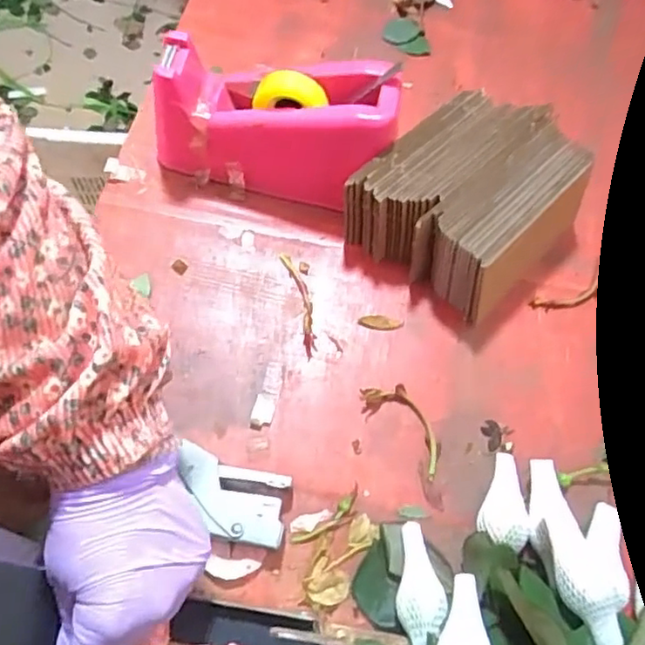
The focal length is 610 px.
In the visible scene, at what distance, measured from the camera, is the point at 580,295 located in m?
0.50

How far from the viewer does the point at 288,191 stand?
525 mm

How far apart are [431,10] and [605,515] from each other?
20.26 inches

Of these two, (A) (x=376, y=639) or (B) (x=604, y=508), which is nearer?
(A) (x=376, y=639)

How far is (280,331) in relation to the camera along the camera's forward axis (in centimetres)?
48.6

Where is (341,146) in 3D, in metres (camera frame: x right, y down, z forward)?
(0.015, -0.137, 0.474)

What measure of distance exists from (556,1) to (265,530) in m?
0.60

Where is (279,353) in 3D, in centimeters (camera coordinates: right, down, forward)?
(-3.4, 2.4, 47.9)

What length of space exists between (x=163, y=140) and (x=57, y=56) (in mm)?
1487

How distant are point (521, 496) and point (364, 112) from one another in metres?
0.30

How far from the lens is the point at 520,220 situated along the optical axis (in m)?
0.44

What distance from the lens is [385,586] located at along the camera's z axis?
409 mm

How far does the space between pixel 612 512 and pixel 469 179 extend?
0.855 ft

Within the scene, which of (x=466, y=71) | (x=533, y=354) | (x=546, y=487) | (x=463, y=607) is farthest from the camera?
(x=466, y=71)

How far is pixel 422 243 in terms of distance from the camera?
46.1 centimetres

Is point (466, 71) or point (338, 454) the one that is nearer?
point (338, 454)

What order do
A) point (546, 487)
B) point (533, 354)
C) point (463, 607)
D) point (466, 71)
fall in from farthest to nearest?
1. point (466, 71)
2. point (533, 354)
3. point (546, 487)
4. point (463, 607)

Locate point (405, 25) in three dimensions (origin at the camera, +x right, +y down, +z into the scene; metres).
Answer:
(0.085, -0.304, 0.621)

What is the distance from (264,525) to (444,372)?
180mm

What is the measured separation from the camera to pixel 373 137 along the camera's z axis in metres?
0.46

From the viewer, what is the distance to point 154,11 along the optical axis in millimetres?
1784

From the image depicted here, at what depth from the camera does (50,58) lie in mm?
1717

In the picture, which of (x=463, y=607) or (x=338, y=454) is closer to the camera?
(x=463, y=607)
